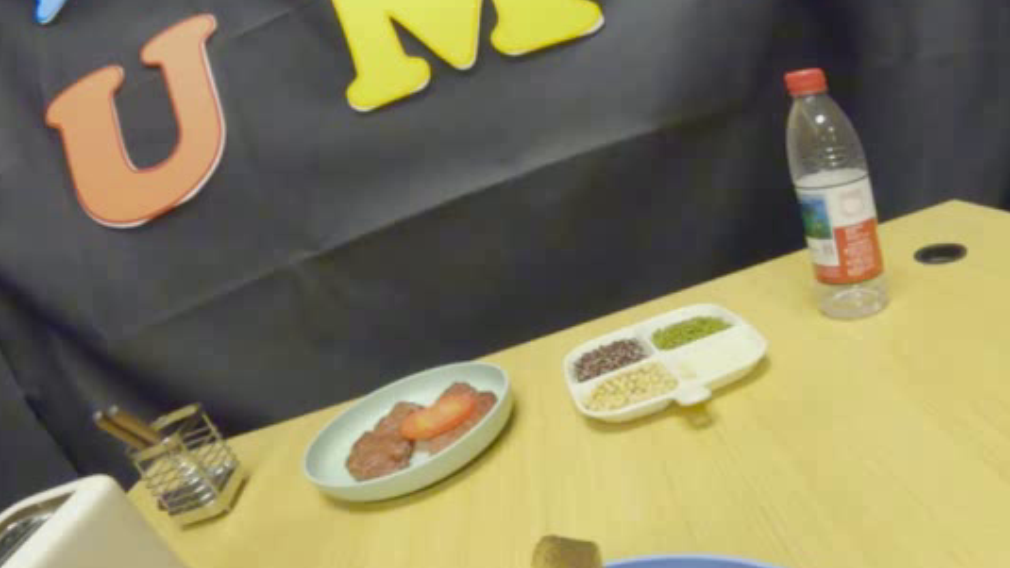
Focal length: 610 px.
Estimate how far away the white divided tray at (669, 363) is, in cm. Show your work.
Physical size ≈ 17.1 cm
Edge pixels: (571, 395), (759, 333)
Apparent size = √((759 - 571)² + (395 - 333)²) = 198 px
Depth = focal length × physical size / apparent size = 610 × 17.1 / 198 = 52.7 cm
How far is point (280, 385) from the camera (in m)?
0.813
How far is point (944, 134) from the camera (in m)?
0.789
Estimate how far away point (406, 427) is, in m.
0.524
